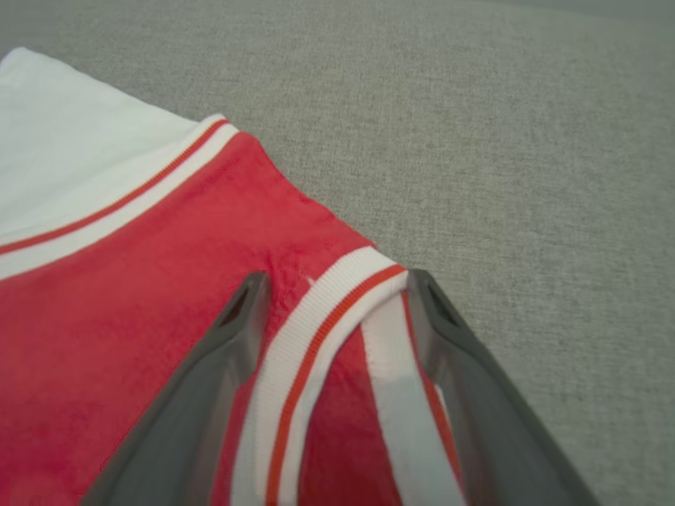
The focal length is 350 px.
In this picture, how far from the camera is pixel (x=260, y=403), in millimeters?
Pixel (x=260, y=403) sits 90 mm from the camera.
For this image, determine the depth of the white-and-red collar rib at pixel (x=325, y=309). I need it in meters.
The distance between the lens and the white-and-red collar rib at pixel (x=325, y=309) is 0.097 m.
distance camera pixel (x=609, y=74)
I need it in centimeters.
The depth of pixel (x=609, y=74) is 16.2 cm.
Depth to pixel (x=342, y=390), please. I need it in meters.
The distance from the camera to pixel (x=342, y=390) is 0.093 m.
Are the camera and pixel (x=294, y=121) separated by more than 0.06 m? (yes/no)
Yes
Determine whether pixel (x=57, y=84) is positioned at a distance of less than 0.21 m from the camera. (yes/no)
Yes
